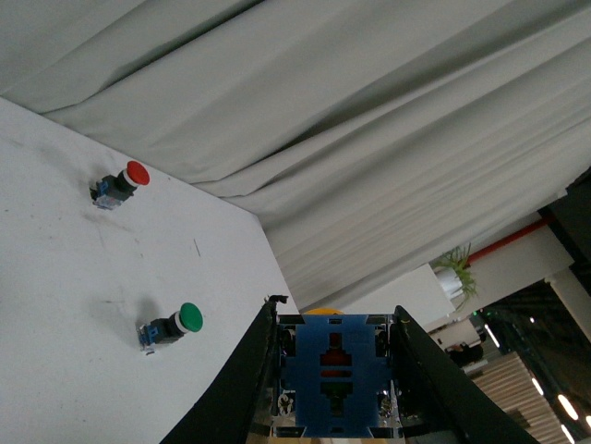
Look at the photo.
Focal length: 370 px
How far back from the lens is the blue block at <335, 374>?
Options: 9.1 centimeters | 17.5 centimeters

9.1 centimeters

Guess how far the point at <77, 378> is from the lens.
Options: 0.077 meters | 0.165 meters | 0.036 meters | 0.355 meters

0.355 meters

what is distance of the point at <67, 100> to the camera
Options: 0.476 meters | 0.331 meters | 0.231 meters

0.476 meters

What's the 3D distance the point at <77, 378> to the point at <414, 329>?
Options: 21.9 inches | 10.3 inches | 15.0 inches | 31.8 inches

15.0 inches

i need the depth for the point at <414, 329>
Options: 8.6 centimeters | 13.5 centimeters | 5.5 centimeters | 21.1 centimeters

8.6 centimeters

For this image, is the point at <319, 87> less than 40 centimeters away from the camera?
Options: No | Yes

No

